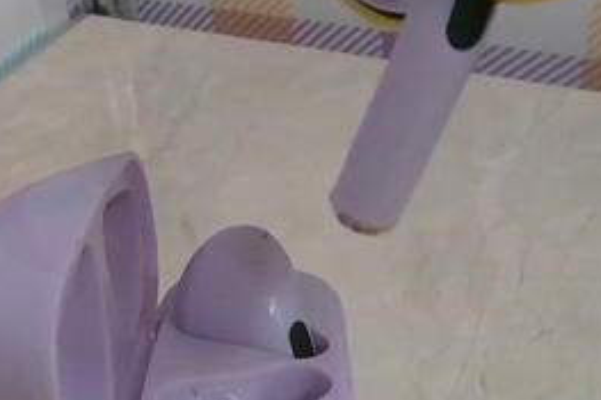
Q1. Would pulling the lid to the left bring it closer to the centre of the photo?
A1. no

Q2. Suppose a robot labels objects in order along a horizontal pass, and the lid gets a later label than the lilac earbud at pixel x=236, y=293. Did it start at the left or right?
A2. right

